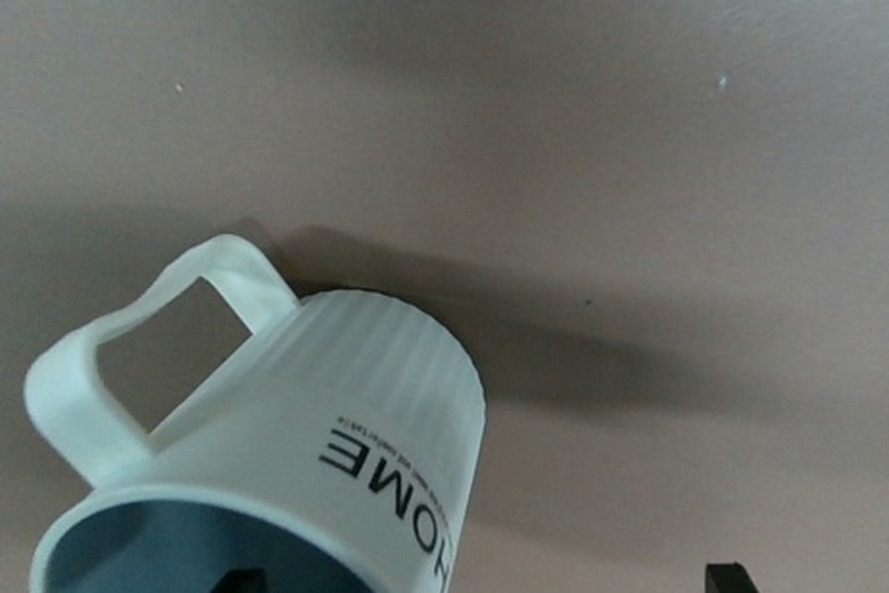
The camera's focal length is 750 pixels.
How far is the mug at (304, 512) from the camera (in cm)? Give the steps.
Physical size ~ 8.6 cm
Endpoints: (67, 462), (455, 545)
Size in pixels = sqrt((455 - 67)**2 + (545 - 462)**2) = 397 px
Depth = focal length * physical size / size in pixels = 750 * 8.6 / 397 = 16.2 cm
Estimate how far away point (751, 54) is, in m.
0.181
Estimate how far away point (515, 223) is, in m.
0.207
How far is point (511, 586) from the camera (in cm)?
26.6
